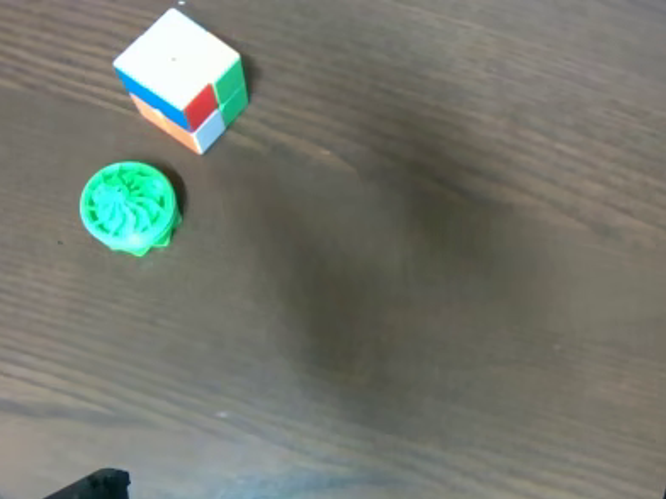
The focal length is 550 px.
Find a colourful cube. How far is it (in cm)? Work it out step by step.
Pixel: (177, 67)
Edges: (149, 119), (218, 39)
Size in pixels = sqrt((218 - 149)^2 + (119 - 39)^2) = 106 px
Physical size: about 6.4 cm
Depth = focal length * physical size / size in pixels = 550 * 6.4 / 106 = 33.2 cm
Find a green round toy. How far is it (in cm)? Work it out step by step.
Pixel: (129, 211)
Edges: (86, 183), (172, 229)
Size in pixels = sqrt((172 - 86)^2 + (229 - 183)^2) = 98 px
Physical size: about 5.5 cm
Depth = focal length * physical size / size in pixels = 550 * 5.5 / 98 = 30.9 cm
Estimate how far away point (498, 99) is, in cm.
38.7
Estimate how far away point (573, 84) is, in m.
0.397
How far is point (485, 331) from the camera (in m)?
0.346
